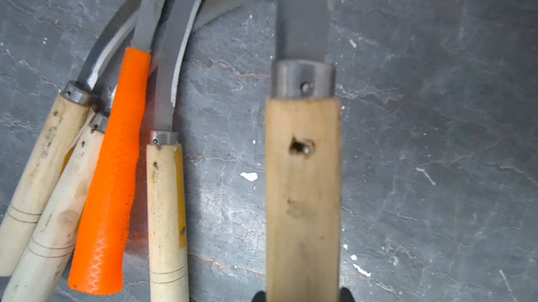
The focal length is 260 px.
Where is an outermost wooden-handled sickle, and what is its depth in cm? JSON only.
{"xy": [302, 105], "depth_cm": 6.1}
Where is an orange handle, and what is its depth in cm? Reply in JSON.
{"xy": [96, 271], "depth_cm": 15.9}
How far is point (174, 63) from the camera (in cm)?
16.6
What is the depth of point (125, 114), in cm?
16.0
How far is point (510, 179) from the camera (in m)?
0.161
